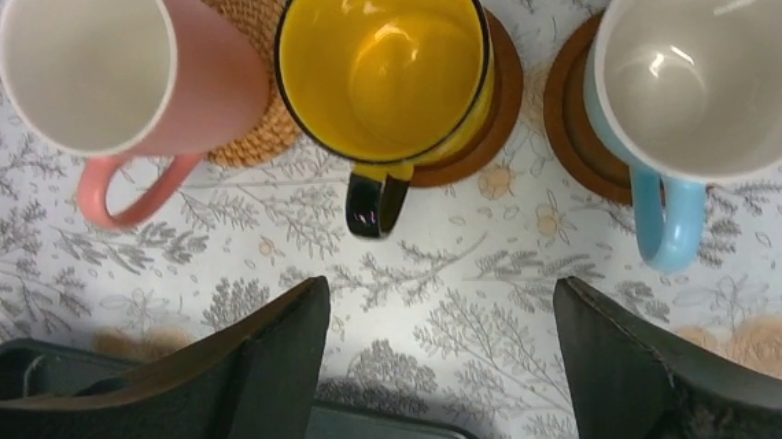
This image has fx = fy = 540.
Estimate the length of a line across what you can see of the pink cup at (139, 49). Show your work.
Physical size: about 8.6 cm
Opposite edges: (41, 135), (197, 0)
Size in pixels = sqrt((197 - 41)^2 + (135 - 0)^2) = 206 px
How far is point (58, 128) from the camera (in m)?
0.224
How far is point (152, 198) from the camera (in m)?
0.270
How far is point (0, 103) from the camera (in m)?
0.345
